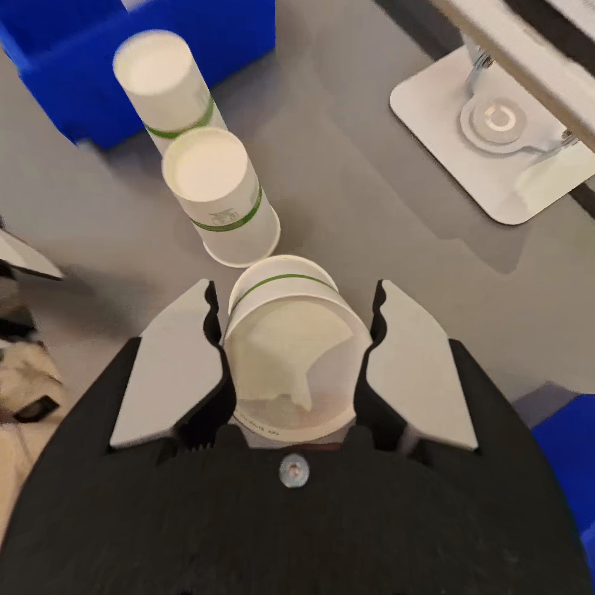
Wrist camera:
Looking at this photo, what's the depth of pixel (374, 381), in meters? ~0.072 m.
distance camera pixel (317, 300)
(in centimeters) ~9.4 cm.
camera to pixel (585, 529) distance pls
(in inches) ~5.4 in.
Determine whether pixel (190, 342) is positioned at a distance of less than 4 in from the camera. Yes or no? Yes.
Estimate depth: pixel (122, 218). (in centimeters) ~29.4 cm.
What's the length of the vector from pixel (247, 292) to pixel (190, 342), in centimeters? ~4.1 cm.
